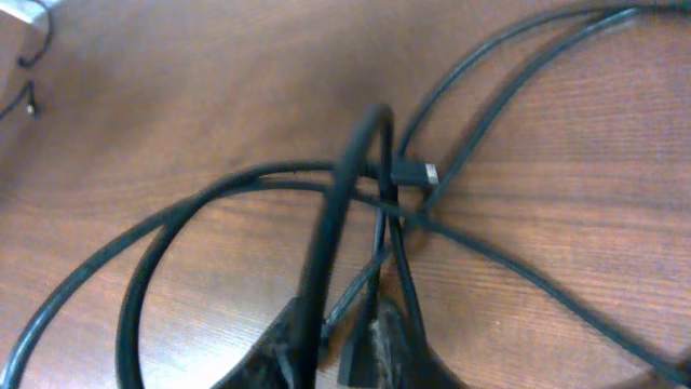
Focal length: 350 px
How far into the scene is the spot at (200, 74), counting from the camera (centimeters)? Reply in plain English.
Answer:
34.0 centimetres.
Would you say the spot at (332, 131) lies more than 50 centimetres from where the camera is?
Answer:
no
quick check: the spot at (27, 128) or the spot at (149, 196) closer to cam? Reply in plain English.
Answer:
Pretty sure it's the spot at (149, 196).
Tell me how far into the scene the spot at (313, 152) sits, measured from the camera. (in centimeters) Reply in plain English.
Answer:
23.5 centimetres, roughly.
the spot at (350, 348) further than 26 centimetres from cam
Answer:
no
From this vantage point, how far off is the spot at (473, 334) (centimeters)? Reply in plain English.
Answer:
The depth is 15.7 centimetres.
